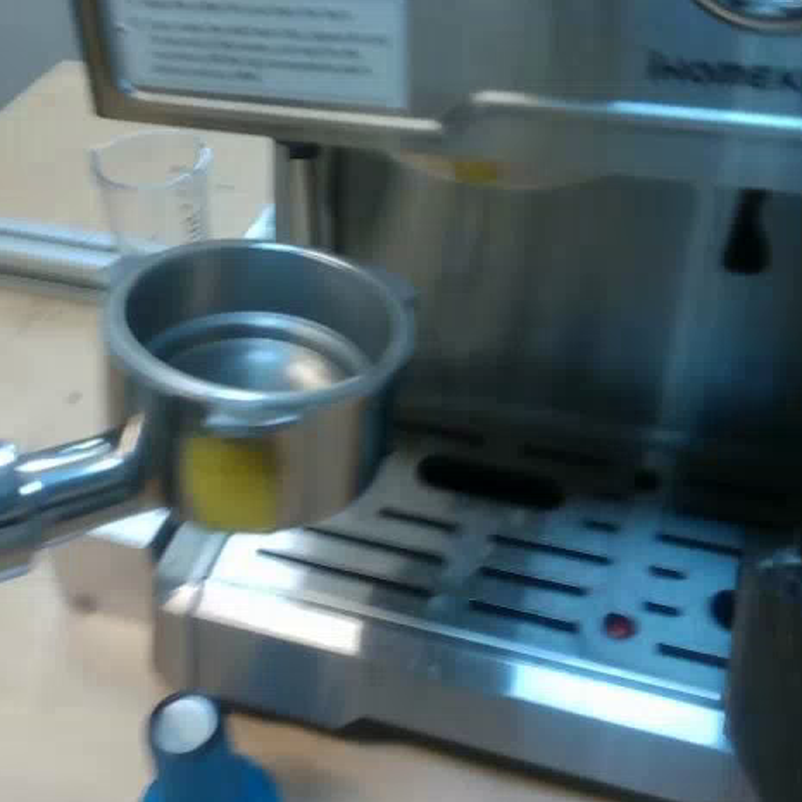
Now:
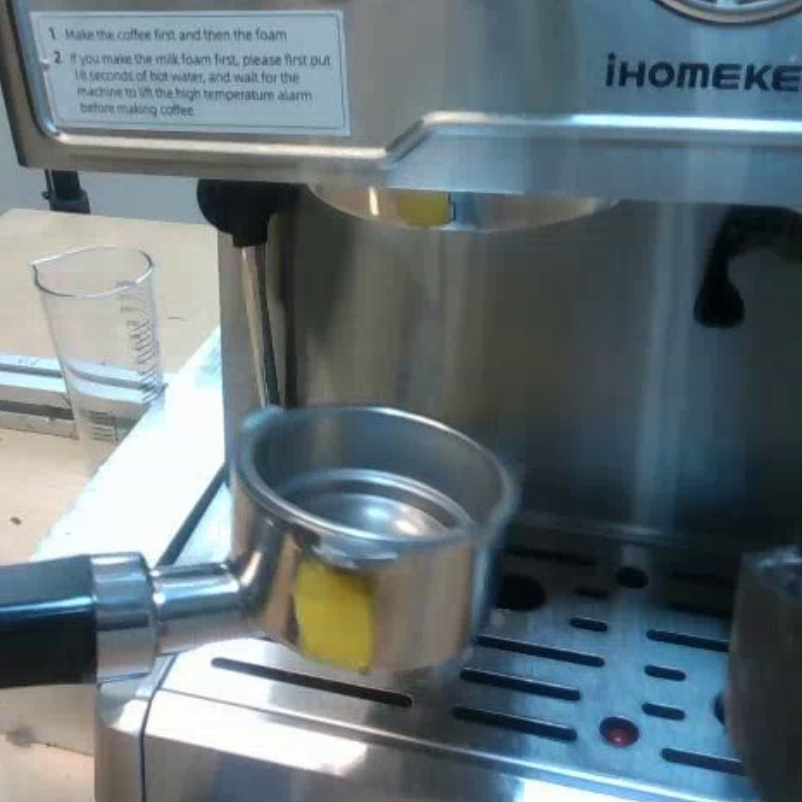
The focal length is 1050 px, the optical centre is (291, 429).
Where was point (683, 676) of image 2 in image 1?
[687, 577]
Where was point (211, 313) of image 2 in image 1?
[259, 186]
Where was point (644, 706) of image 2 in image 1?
[645, 603]
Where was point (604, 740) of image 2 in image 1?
[604, 633]
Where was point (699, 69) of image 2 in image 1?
[737, 70]
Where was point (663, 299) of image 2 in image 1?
[699, 226]
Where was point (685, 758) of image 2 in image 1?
[678, 652]
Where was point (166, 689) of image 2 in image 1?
[212, 576]
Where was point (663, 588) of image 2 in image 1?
[676, 493]
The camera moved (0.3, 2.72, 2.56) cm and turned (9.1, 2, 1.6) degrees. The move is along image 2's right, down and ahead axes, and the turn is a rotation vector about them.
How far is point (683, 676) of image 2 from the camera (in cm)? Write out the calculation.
Match in image 1: (687, 577)
Lens distortion: small
With the camera's turn undone = (687, 577) rotated by (-9.1, -2, -1.6) degrees = (665, 738)
Shift in y = 738 - 676 = 62 px
Pixels from centre = 738 - 429 = 309 px
Depth = (focal length · move down - pixels from centre · move ahead) / shift = (1050 · 2.72 - 309 · 2.56) / 62 = (2856 - 791.04) / 62 = 2064.96 / 62 = 33.3 cm
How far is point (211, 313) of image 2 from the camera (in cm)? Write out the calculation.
Match in image 1: (259, 186)
Lens distortion: small
With the camera's turn undone = (259, 186) rotated by (-9.1, -2, -1.6) degrees = (219, 358)
Shift in y = 358 - 313 = 45 px
Pixels from centre = 358 - 429 = -71 px
Depth = (focal length · move down - pixels from centre · move ahead) / shift = (1050 · 2.72 - (-71) · 2.56) / 45 = (2856 - (-181.76)) / 45 = 3037.76 / 45 = 67.5 cm
